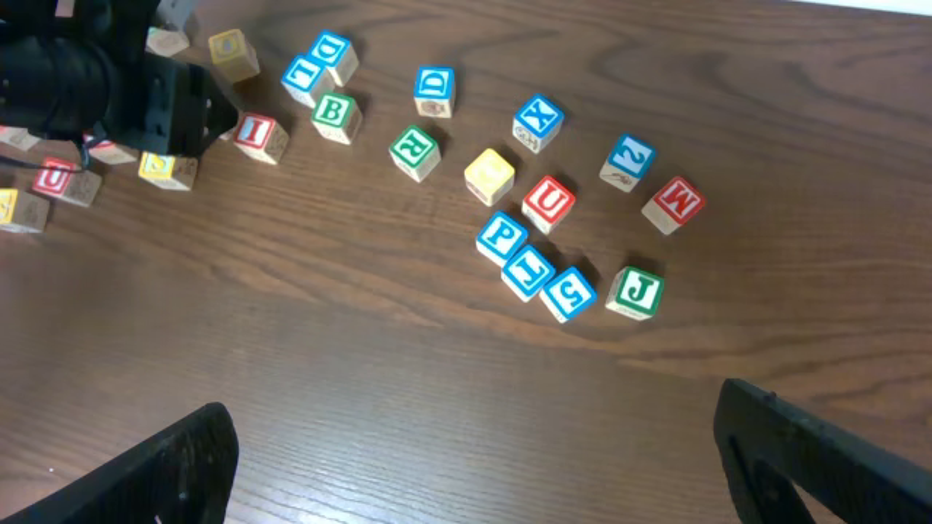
Operator: Compared with panning left, does panning the camera right carry more or less chance of the green cube near (635, 293) blocking the middle of the view?
Robot: more
Operator: If the arm adds an item to the left end of the row formed by the yellow block near (490, 172) and the green cube near (635, 293), which one does it go next to, the green cube near (635, 293) or the yellow block near (490, 172)?
Robot: the yellow block
